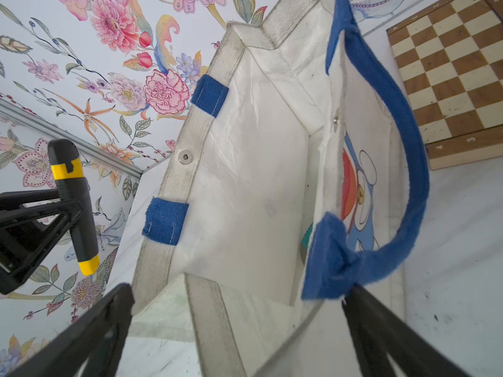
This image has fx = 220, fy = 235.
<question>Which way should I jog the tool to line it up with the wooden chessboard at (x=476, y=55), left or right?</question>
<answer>right</answer>
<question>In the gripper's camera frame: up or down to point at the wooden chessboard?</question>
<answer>up</answer>
